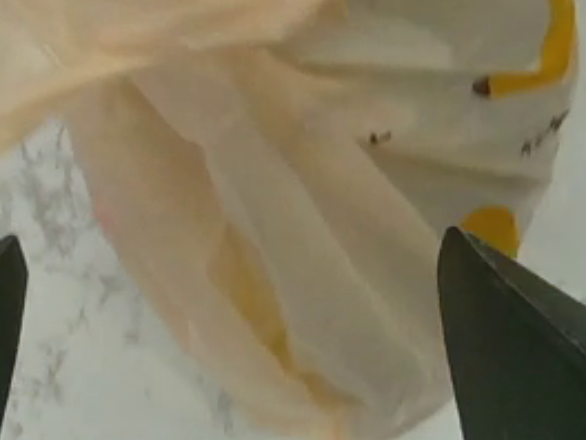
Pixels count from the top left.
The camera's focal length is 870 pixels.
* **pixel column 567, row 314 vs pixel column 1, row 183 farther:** Pixel column 1, row 183
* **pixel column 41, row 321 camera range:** 447 millimetres
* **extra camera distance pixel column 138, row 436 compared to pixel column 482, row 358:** 292 millimetres
